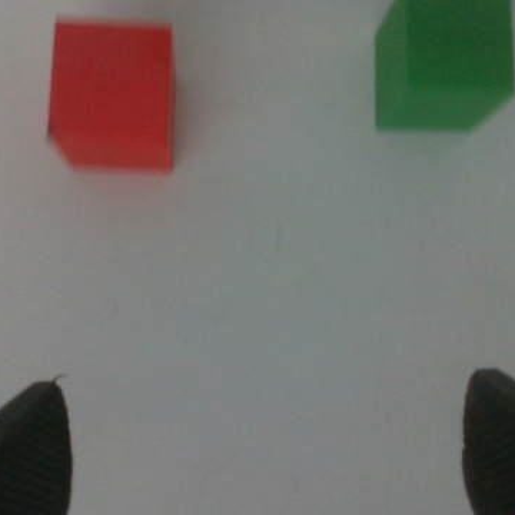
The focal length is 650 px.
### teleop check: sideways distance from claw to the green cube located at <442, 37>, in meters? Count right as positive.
0.080

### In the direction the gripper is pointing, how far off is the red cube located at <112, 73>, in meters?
0.179

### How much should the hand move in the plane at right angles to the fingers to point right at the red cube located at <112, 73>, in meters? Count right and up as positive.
(-0.058, 0.042)

